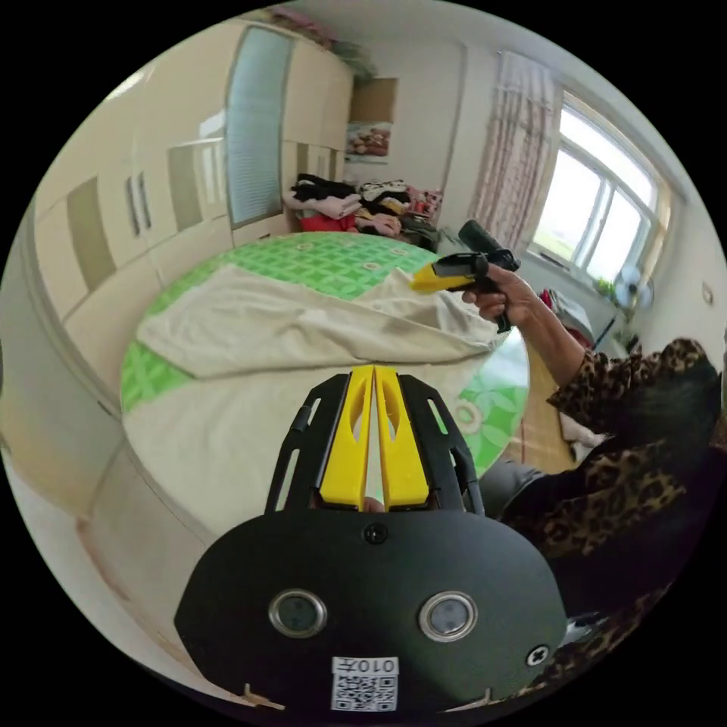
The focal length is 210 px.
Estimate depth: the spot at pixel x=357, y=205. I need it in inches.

58 inches

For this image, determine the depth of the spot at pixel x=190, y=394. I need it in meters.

0.30 meters

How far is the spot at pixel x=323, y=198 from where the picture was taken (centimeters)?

115 centimeters

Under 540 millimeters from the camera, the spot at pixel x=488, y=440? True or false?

True

